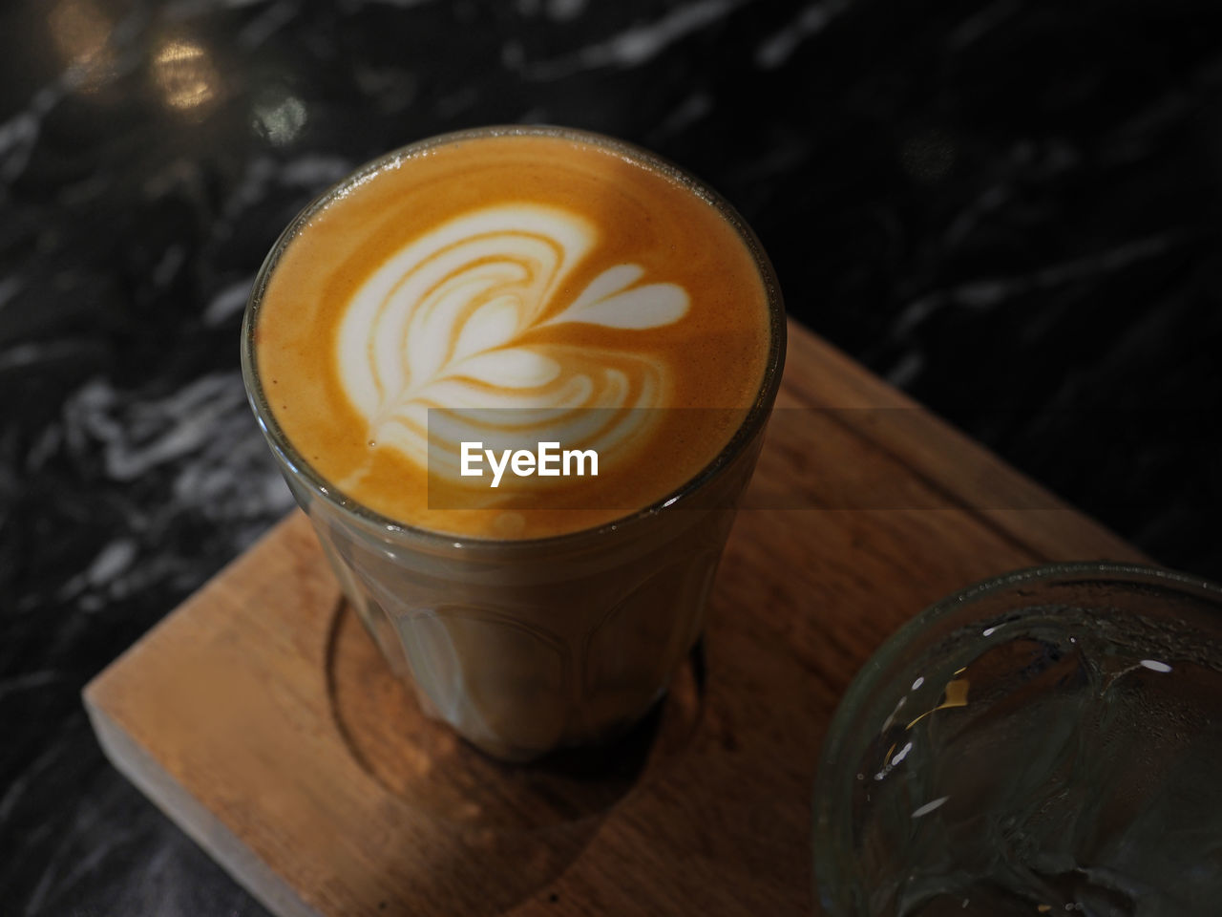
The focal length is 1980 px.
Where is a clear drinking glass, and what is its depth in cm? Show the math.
Location: (545, 592)
Opposite edges: (467, 132), (559, 743)
Size in pixels = √((559 − 467)² + (743 − 132)²) = 618 px
Actual size ≈ 10.3 cm
Distance = focal length × actual size ÷ size in pixels = 1980 × 10.3 ÷ 618 = 33.0 cm
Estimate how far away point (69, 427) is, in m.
0.47
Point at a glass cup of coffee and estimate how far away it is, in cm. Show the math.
Location: (545, 372)
Opposite edges: (487, 132), (550, 749)
Size in pixels = √((550 − 487)² + (749 − 132)²) = 620 px
Actual size ≈ 10.3 cm
Distance = focal length × actual size ÷ size in pixels = 1980 × 10.3 ÷ 620 = 32.9 cm
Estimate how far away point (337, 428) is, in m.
0.32
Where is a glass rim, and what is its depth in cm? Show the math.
Location: (553, 540)
Opposite edges: (244, 378), (784, 305)
Size in pixels = √((784 − 244)² + (378 − 305)²) = 545 px
Actual size ≈ 8.8 cm
Distance = focal length × actual size ÷ size in pixels = 1980 × 8.8 ÷ 545 = 32.0 cm
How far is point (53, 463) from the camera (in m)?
0.46
